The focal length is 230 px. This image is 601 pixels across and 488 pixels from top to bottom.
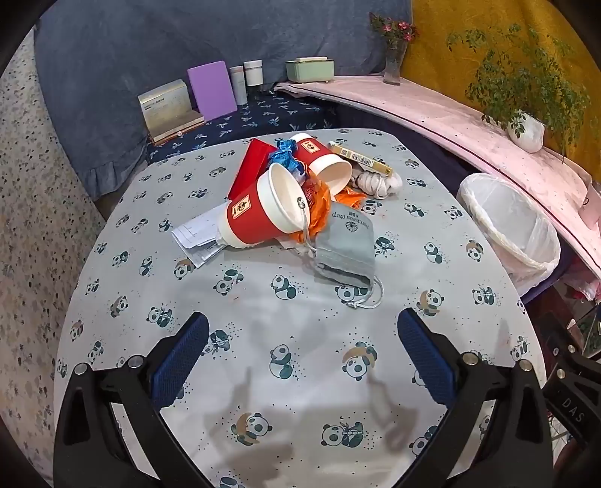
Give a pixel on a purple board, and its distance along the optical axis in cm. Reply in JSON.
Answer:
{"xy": [212, 90], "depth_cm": 70.8}

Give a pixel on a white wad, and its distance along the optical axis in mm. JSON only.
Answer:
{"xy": [375, 182], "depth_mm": 314}

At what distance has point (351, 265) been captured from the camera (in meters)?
0.233

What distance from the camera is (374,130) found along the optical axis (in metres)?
0.531

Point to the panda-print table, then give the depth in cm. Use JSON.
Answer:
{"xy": [300, 330], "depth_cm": 21.1}

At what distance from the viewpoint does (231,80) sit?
80.1cm

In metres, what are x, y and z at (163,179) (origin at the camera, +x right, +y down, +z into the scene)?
(-0.306, -0.141, 0.434)

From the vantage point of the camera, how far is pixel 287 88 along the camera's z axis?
2.834ft

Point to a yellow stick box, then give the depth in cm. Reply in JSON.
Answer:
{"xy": [360, 158], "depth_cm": 30.3}

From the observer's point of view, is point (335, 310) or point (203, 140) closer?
point (335, 310)

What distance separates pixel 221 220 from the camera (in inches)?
9.60

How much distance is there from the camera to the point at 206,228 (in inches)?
10.95

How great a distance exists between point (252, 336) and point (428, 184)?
0.368 meters

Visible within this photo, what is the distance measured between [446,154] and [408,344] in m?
0.676

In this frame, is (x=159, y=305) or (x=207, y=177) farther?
(x=207, y=177)

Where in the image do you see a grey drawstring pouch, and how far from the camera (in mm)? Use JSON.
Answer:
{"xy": [347, 244], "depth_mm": 253}

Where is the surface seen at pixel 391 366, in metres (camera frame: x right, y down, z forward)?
(0.083, 0.113, 0.180)

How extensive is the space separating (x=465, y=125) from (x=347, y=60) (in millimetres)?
800

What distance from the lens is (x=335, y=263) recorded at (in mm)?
226

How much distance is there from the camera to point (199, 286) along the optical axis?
25.1 cm

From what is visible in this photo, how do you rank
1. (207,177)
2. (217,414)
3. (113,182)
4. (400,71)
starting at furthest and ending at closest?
(400,71)
(113,182)
(207,177)
(217,414)

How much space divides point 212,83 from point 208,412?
0.976m
